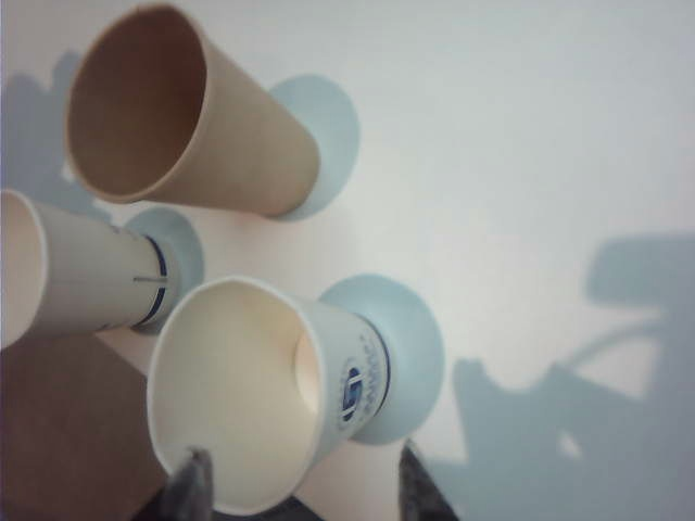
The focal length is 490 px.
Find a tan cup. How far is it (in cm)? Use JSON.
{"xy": [172, 125], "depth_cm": 22.5}
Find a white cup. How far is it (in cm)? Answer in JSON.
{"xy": [266, 375], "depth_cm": 22.6}
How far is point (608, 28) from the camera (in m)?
0.20
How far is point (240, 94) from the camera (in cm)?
18.4
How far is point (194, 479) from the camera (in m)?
0.09
